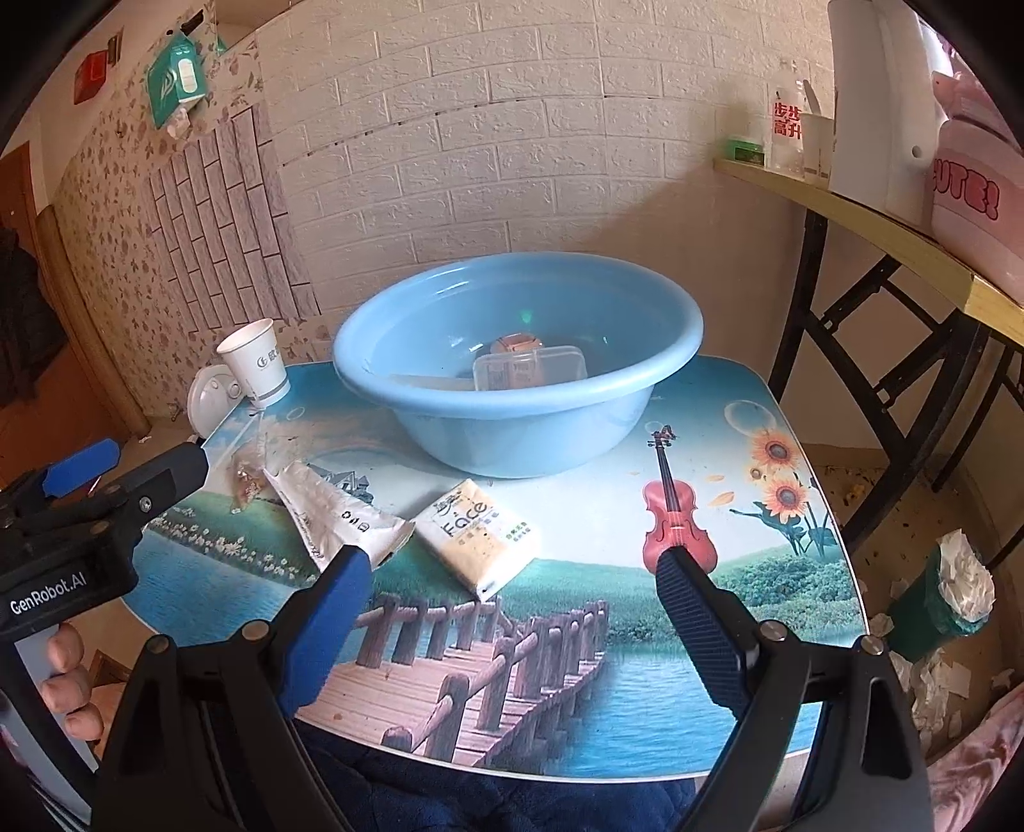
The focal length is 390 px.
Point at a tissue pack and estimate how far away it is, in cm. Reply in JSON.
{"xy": [477, 538], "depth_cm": 20.1}
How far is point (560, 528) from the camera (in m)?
0.228
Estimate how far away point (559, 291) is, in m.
0.347
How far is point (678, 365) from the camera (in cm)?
18.6
